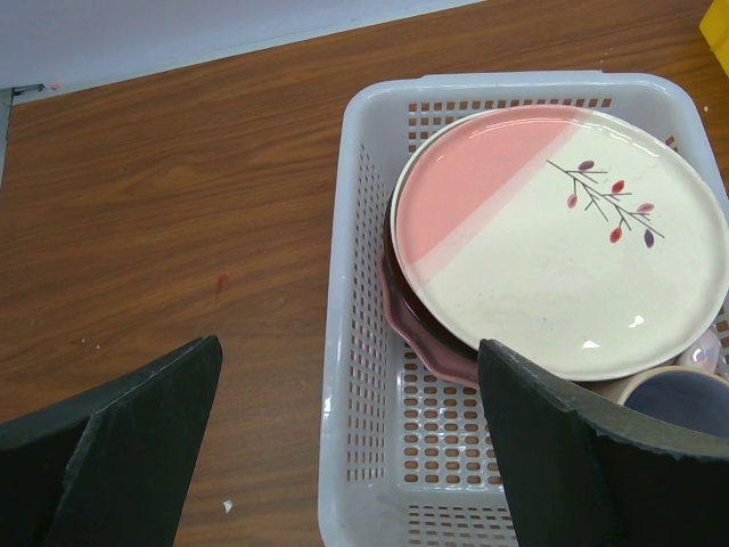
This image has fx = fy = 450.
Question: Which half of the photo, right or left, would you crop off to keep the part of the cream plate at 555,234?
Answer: left

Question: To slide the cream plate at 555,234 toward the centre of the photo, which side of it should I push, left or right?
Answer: right

